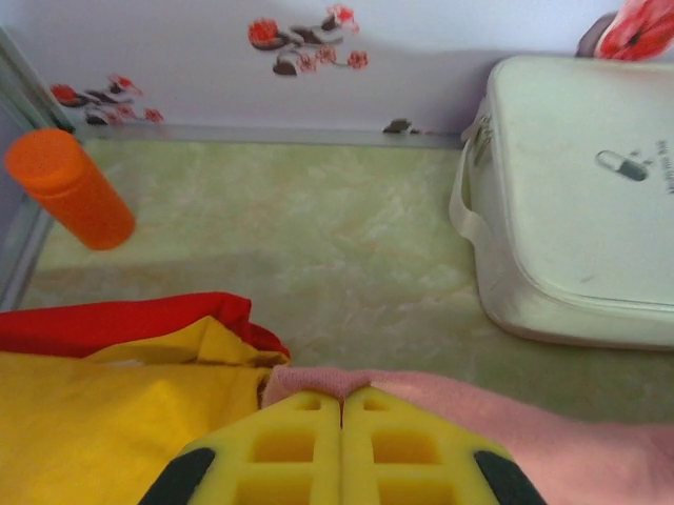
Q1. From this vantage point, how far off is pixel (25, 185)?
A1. It's about 0.303 m away.

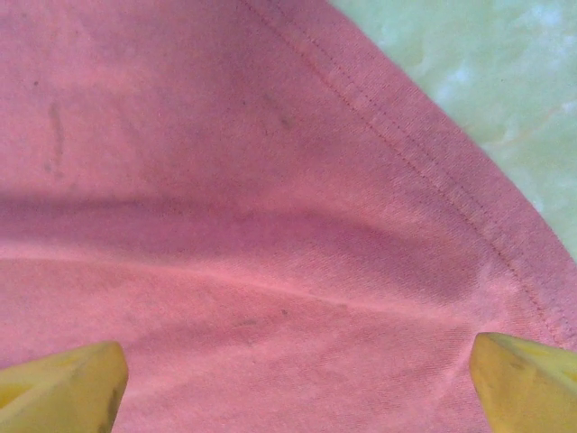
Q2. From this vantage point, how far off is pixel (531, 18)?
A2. It's about 0.108 m away.

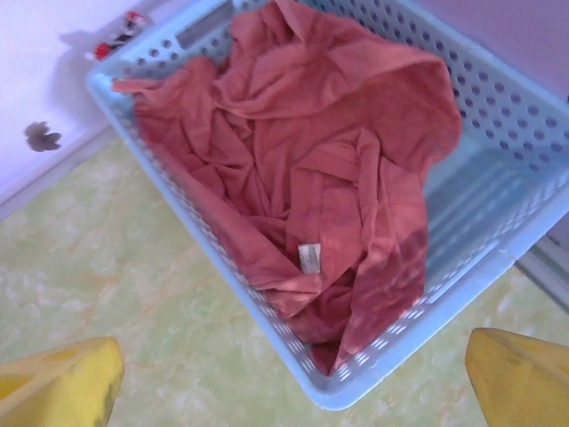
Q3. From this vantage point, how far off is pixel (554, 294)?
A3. It's about 0.268 m away.

